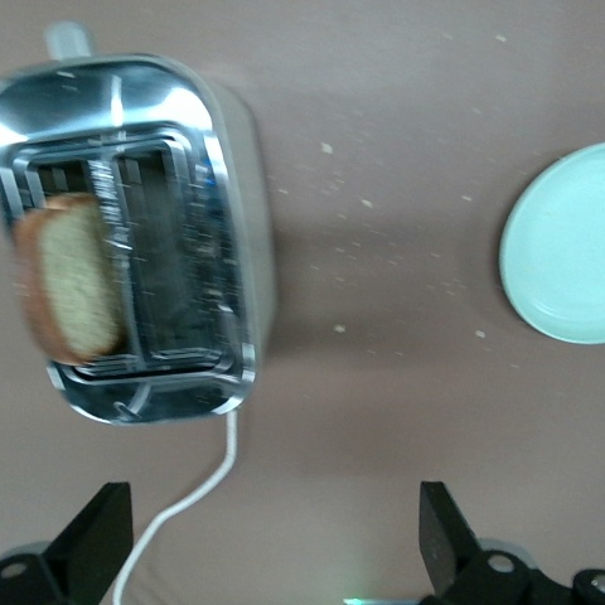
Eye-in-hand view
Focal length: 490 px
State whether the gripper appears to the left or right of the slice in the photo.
Right.
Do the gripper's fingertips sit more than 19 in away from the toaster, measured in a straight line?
No.
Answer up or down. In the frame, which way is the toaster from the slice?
Up.
